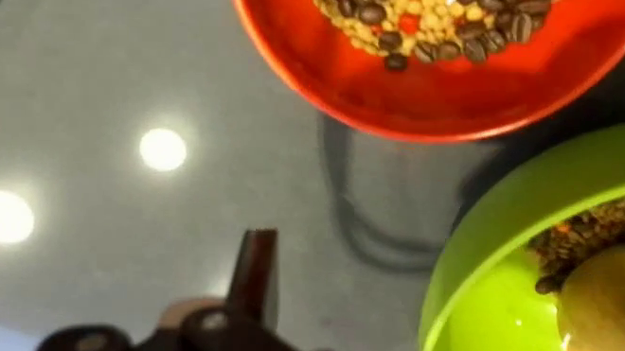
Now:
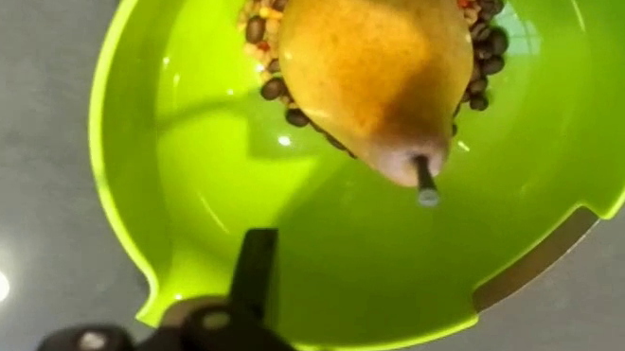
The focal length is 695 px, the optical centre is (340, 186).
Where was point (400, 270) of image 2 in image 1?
out of view
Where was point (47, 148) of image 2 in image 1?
[356, 330]
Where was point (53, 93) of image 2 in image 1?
[363, 291]
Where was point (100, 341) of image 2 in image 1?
on the gripper
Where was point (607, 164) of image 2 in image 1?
out of view
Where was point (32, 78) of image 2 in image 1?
[348, 282]
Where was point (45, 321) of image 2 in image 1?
out of view
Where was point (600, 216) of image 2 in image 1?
out of view
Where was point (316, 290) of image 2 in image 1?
out of view
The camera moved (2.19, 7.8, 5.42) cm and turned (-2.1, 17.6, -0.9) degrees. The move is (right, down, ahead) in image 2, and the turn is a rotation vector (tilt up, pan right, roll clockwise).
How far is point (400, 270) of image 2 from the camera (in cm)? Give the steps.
Same point in image 1: out of view, so can't triangulate
Estimated depth ≈ 29.6 cm
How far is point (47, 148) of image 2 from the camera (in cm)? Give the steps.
Same point in image 1: (356, 330)
Lens distortion: small
Corrected for the turn = (356, 330) rotated by (2.1, -17.6, 0.9) degrees = (135, 307)
Shift in y = 307 - 148 = 159 px
Pixels from centre = 307 - 186 = 121 px
Depth = (focal length * move down - pixels from centre * move ahead) / shift = (695 * 7.8 - 121 * 5.42) / 159 = (5421 - 655.82) / 159 = 4765.18 / 159 = 30.0 cm
